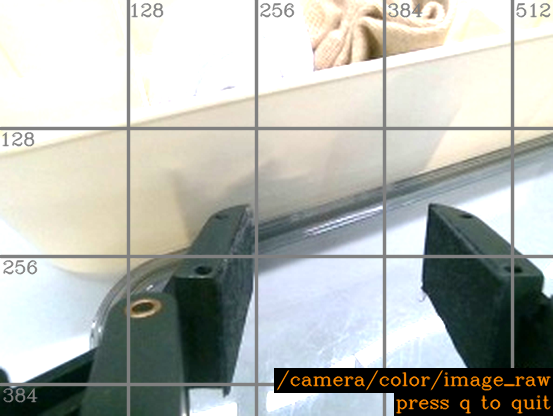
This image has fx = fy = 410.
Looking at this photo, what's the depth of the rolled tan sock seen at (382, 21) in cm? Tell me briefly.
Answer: About 13.7 cm from the camera.
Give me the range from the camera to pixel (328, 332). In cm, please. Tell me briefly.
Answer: It's 15.0 cm away.
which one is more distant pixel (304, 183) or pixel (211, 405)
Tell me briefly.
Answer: Probably pixel (304, 183).
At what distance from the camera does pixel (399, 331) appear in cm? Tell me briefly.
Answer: About 15.0 cm.
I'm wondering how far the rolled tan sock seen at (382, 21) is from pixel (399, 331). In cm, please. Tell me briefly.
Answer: They're about 11.2 cm apart.
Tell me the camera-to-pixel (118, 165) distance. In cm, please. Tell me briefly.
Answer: It's roughly 11.6 cm from the lens.
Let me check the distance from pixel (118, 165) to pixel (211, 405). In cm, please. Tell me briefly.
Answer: They're about 8.3 cm apart.
